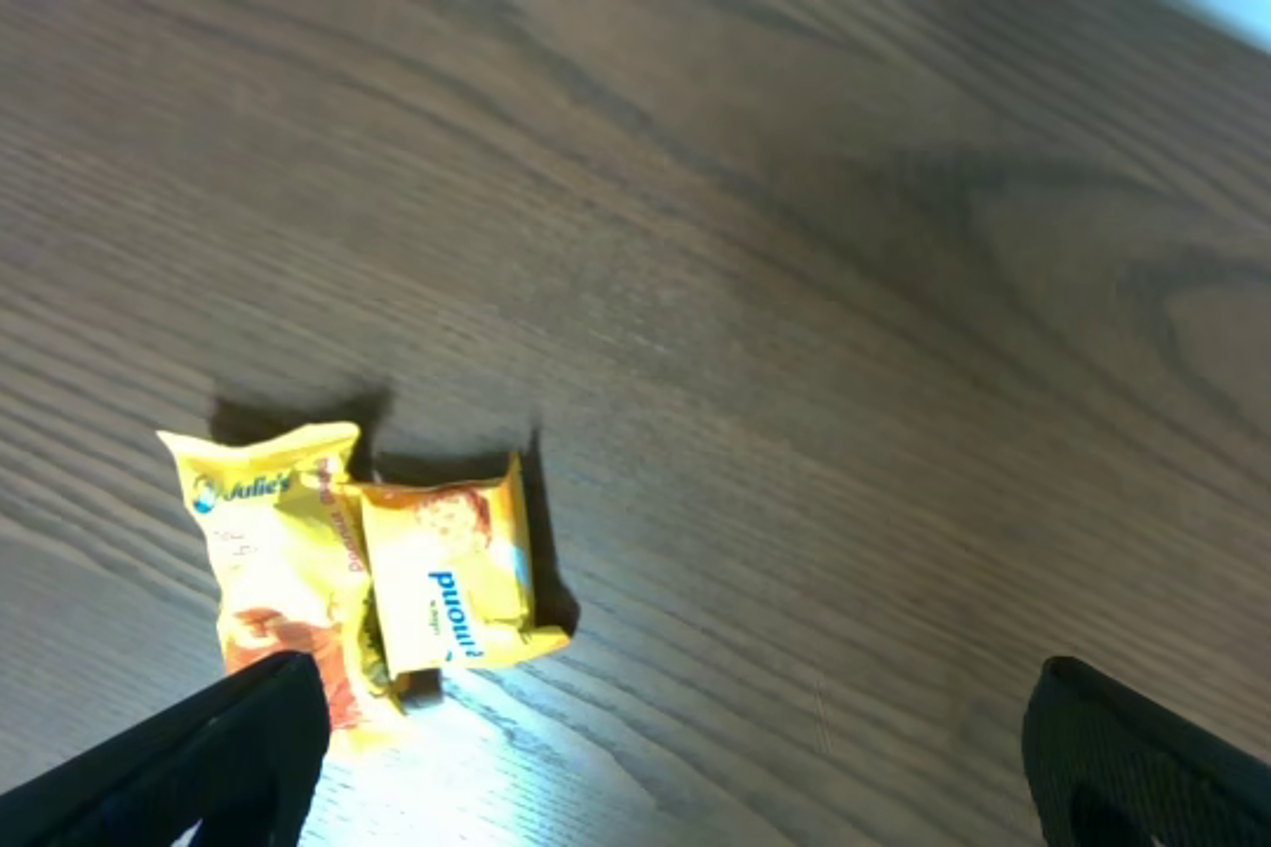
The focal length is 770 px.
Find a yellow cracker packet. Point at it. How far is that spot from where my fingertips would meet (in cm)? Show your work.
Where the fingertips would meet: pixel (661, 695), depth ≈ 9.5 cm
Yellow cracker packet: pixel (446, 532), depth ≈ 25.4 cm
Ahead = object depth - fingertip depth = 25.4 - 9.5 = 15.9 cm
Right of the fingertips ≈ -7.3 cm
Down from the fingertips ≈ 0.2 cm
Total distance = √(ahead² + right² + down²) = √(15.9² + (-7.3)² + 0.2²) = 17.5 cm
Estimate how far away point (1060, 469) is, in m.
0.29
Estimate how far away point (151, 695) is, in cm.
27.7
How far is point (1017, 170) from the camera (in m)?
0.29
